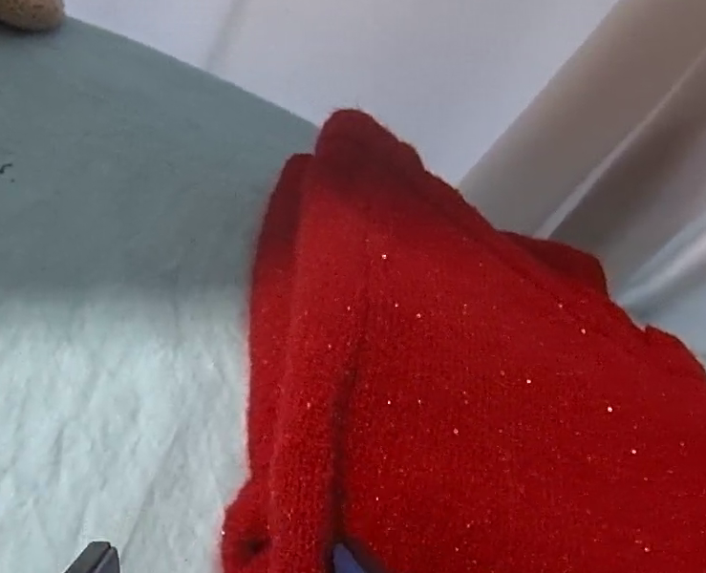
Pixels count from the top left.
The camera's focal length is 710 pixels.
Distance of point (x=65, y=191) from the lens, in millimetres?

approx. 262 mm

Which has the lower depth value, point (x=238, y=443) or point (x=345, y=43)?

point (x=238, y=443)

How much distance separates the camera from point (x=473, y=15), in millimetres?

approx. 374 mm

What's the range from the camera to point (x=338, y=74), in millimetres?

approx. 407 mm

Point (x=182, y=147) is how far from the camera, in millimetres?

approx. 318 mm

Now find how far point (x=65, y=191) is from point (x=238, y=443). Use millimetres.

approx. 124 mm

